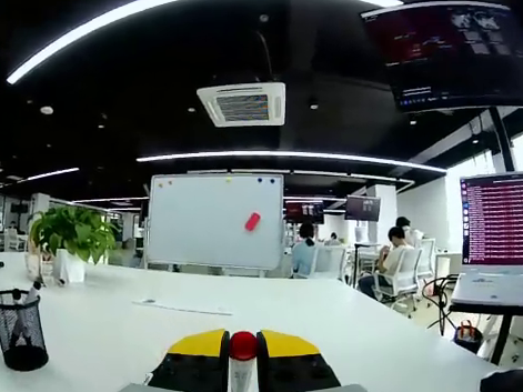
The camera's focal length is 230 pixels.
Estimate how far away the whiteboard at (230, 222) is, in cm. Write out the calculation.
True size ≈ 92.6 cm
Edge pixels: (146, 219), (284, 225)
Apparent size = √((284 - 146)² + (225 - 219)²) = 138 px
Depth = focal length × true size / apparent size = 230 × 92.6 / 138 = 154.3 cm
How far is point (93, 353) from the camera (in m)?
0.28
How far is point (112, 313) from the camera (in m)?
0.48
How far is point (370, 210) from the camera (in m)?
3.16
